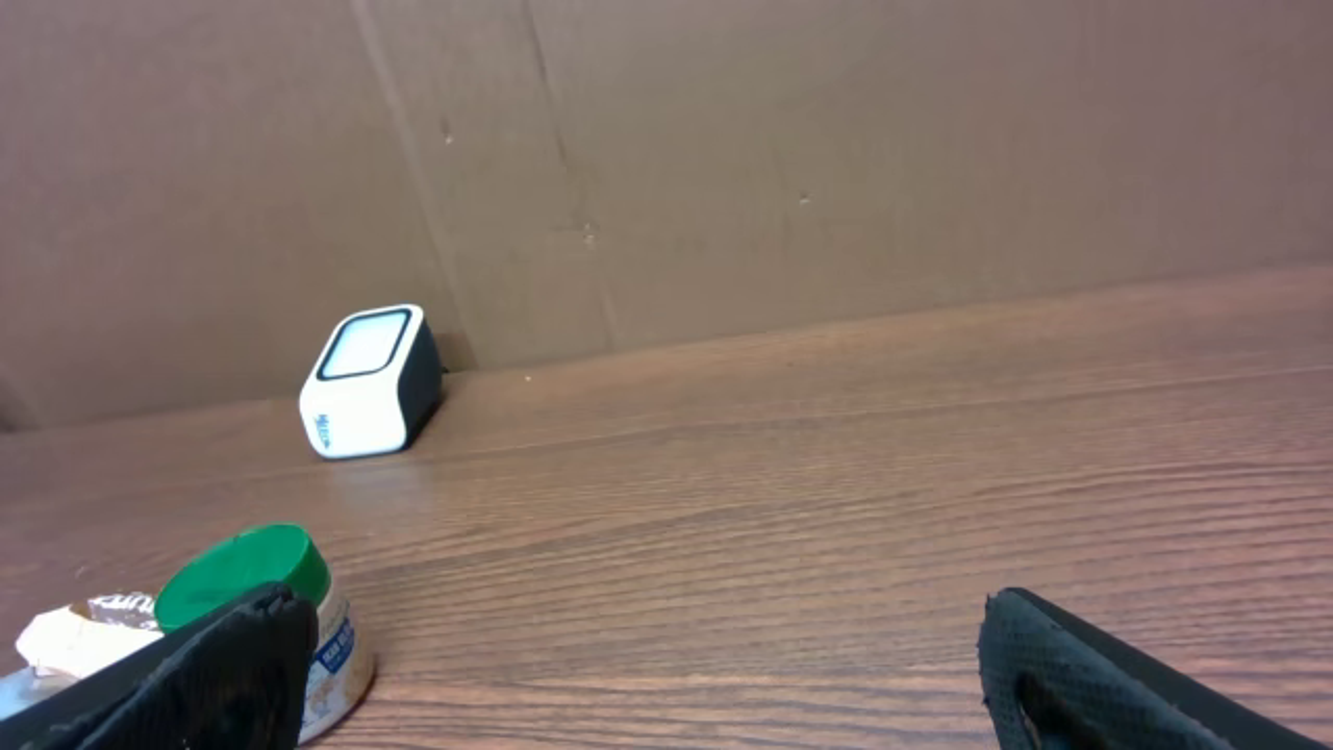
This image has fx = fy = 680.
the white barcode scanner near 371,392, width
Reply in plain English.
A gripper closing on the white barcode scanner near 371,392 needs an opening of about 11.5 centimetres.
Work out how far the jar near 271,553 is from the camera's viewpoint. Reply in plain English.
The jar near 271,553 is at a depth of 31.1 centimetres.
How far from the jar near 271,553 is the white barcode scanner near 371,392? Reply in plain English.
The white barcode scanner near 371,392 and the jar near 271,553 sit about 24.7 centimetres from each other.
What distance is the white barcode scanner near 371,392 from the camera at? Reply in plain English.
Relative to the camera, the white barcode scanner near 371,392 sits at a depth of 54.3 centimetres.
